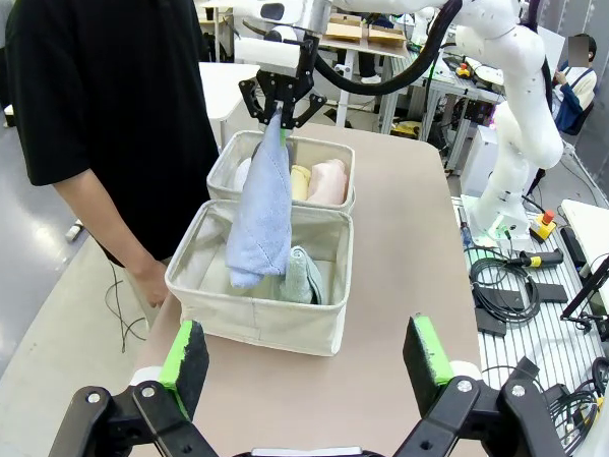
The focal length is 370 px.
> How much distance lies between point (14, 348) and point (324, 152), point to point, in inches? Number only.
67.3
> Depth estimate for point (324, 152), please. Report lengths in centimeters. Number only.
83.5
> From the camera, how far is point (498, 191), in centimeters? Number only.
96.8
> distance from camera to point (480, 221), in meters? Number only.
1.054
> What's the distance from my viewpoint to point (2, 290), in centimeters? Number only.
153.7
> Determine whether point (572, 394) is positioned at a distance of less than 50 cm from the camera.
no
